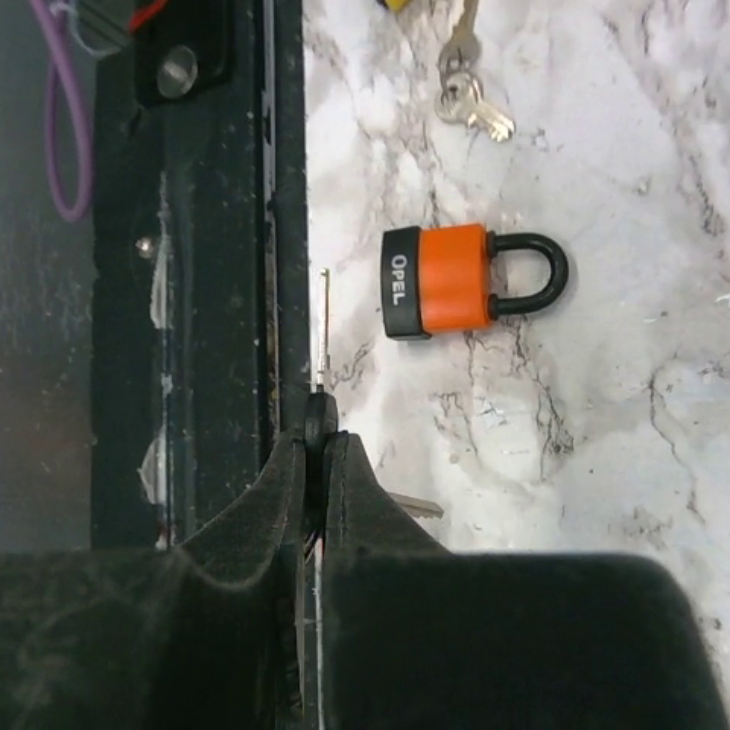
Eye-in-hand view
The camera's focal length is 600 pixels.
(1) Could you tell me whether the orange padlock would fit into a gap 60 mm wide? Return JSON.
Solution: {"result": true}
(2) length the orange padlock please
(in millimeters) Return JSON.
Solution: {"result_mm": 72}
(3) Distance of the orange padlock from the lens (millimeters)? Return JSON.
Solution: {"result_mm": 236}
(4) Judging from the image, how far is the key at column 461, row 105 from the orange padlock at column 434, row 269 (millimeters)? Return JSON.
Solution: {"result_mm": 80}
